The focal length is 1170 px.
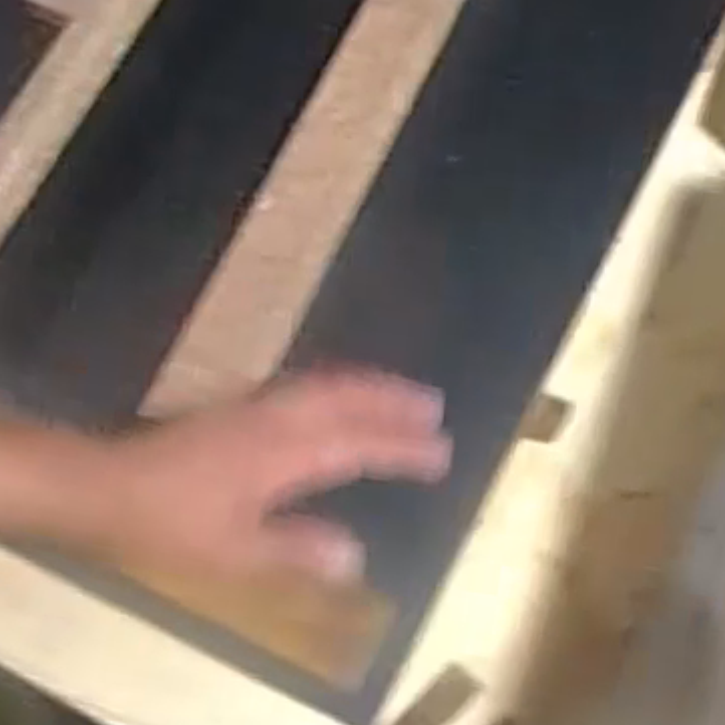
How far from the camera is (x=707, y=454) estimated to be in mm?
595

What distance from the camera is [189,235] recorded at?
62.9 centimetres

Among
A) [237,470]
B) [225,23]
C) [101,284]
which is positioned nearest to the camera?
[237,470]

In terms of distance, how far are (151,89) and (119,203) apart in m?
0.076

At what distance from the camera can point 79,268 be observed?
624mm

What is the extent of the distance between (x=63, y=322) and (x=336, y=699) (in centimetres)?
23.9

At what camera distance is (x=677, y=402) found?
0.612m

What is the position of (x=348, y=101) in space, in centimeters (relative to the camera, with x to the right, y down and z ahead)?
(-0.7, -14.3, 65.9)

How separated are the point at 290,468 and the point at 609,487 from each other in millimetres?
196

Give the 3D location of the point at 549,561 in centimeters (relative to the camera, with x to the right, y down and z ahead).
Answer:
(9.4, 10.0, 58.3)

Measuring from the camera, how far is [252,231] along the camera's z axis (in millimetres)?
625

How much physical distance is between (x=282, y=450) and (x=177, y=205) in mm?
201

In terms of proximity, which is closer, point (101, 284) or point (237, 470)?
point (237, 470)

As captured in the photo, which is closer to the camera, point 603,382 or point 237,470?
point 237,470

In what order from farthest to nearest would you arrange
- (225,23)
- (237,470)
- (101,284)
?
(225,23) → (101,284) → (237,470)

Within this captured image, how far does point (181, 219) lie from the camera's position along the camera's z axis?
632 millimetres

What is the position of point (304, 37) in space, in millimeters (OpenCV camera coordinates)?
(-33, -184, 684)

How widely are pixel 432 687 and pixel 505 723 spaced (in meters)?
0.038

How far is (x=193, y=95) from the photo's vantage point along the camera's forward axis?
2.175 feet

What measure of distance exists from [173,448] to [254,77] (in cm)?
26.5

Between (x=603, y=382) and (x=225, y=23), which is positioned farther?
(x=225, y=23)

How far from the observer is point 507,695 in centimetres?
55.4

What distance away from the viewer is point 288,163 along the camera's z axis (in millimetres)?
636
